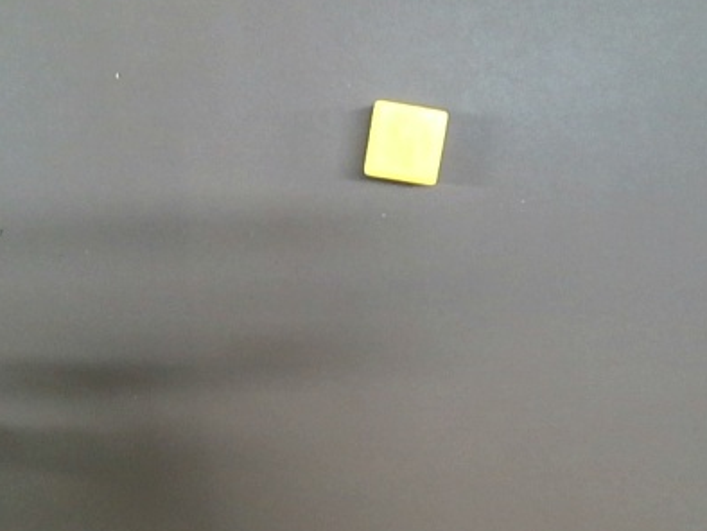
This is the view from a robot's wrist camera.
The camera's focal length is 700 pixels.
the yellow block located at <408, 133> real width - 5.0cm.
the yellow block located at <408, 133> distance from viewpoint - 46.7cm.
